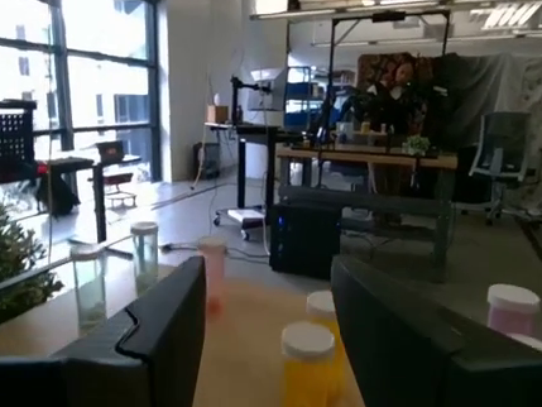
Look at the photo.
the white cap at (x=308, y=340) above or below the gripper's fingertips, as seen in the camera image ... below
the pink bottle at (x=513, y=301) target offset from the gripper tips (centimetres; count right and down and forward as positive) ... [+15.8, +8.8, +11.5]
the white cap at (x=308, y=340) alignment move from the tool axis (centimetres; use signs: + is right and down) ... [+2.5, +7.9]
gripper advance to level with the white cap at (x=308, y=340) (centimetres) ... 7.0
